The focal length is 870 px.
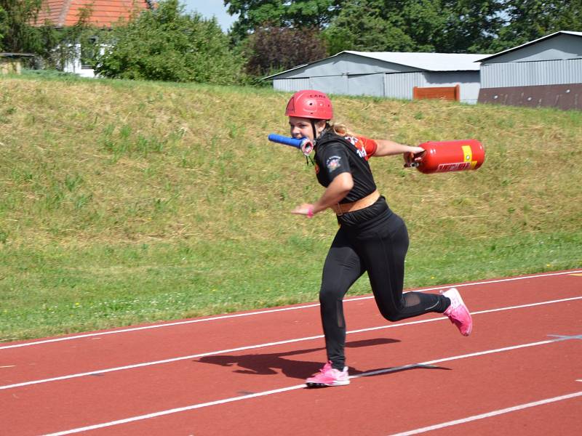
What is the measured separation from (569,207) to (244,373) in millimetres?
16931

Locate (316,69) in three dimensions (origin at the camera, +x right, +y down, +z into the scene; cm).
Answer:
(146, -843, 4934)

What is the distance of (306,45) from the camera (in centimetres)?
6109

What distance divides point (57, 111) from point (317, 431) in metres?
16.7

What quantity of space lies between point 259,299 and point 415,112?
52.6 ft

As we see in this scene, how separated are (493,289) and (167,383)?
603cm

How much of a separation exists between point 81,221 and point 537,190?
40.7 ft

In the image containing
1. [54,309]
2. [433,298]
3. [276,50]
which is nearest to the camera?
[433,298]

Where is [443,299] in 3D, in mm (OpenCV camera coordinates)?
(1280, 687, 7312)

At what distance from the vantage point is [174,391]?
22.2 ft

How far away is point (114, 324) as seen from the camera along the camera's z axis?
10.2 meters

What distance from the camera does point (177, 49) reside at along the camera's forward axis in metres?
29.8

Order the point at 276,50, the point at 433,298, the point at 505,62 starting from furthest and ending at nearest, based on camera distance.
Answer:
1. the point at 276,50
2. the point at 505,62
3. the point at 433,298

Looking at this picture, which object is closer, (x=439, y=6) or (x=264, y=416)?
(x=264, y=416)

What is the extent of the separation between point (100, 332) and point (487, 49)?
73328 mm

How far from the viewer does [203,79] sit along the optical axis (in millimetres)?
30531

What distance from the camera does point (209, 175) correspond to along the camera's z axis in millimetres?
20406

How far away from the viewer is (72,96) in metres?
21.6

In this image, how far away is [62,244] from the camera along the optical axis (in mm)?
16344

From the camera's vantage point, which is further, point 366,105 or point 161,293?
point 366,105

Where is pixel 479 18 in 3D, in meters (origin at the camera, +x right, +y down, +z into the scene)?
(17.03, -18.02, 78.56)

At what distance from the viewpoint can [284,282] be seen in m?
13.8

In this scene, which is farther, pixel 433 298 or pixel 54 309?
pixel 54 309
